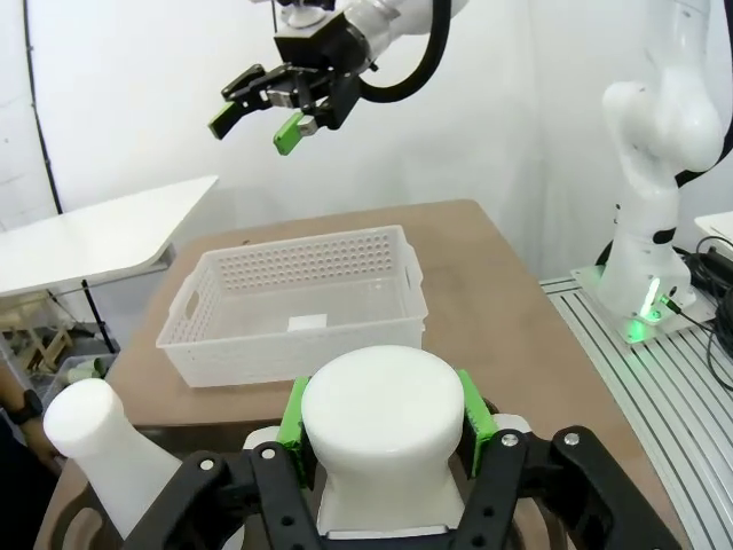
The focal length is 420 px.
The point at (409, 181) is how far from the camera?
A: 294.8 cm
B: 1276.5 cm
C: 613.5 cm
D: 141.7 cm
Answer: D
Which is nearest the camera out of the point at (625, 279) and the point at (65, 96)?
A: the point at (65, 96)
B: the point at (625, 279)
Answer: B
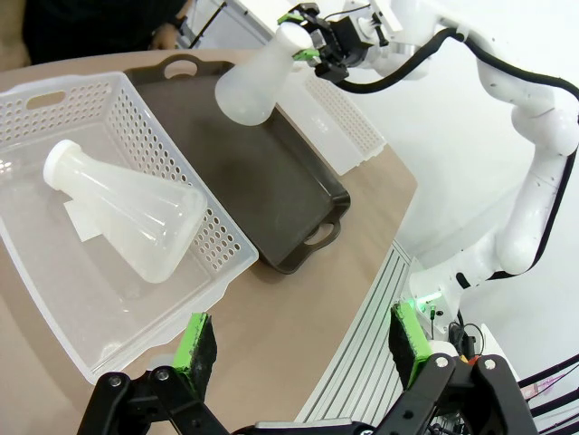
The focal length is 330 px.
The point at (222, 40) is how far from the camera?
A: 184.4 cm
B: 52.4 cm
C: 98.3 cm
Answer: A
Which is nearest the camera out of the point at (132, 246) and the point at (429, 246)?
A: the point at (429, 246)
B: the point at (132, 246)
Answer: B
